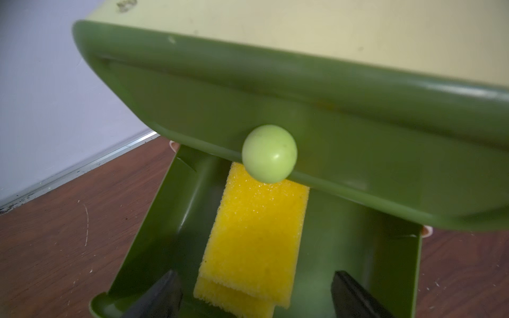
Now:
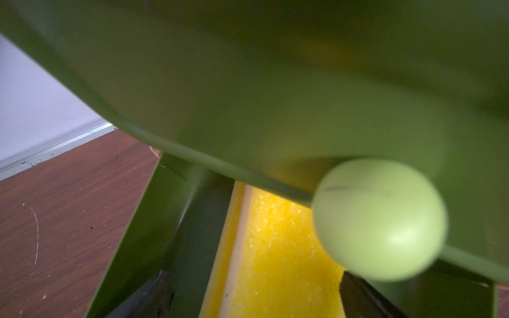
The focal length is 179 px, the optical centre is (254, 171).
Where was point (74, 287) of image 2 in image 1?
[113, 264]
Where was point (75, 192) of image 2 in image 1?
[115, 192]
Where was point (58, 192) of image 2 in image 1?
[102, 192]
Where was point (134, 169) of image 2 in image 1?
[159, 173]
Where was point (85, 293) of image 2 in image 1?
[120, 269]
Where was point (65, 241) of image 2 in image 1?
[106, 229]
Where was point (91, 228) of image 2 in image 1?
[126, 219]
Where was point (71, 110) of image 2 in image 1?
[115, 128]
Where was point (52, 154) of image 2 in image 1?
[99, 163]
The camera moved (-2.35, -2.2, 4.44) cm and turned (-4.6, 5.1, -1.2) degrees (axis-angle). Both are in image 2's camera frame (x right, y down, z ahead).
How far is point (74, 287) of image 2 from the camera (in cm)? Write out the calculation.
Match in image 1: (113, 264)
Lens distortion: small, but non-square pixels can throw off triangulation
Depth by eye ≈ 20.1 cm
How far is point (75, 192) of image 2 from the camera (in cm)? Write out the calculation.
Match in image 1: (115, 192)
Lens distortion: small
With the camera's turn undone = (115, 192) rotated by (4.6, -5.1, 1.2) degrees = (88, 175)
Shift in y = 175 − 192 = -17 px
Pixels from centre = 175 − 171 = 4 px
Depth = (focal length × move down − pixels from centre × move ahead) / shift = (179 × (-2.2) − 4 × 4.44) / (-17) = (-393.8 − 17.76) / (-17) = -411.56 / (-17) = 24.2 cm
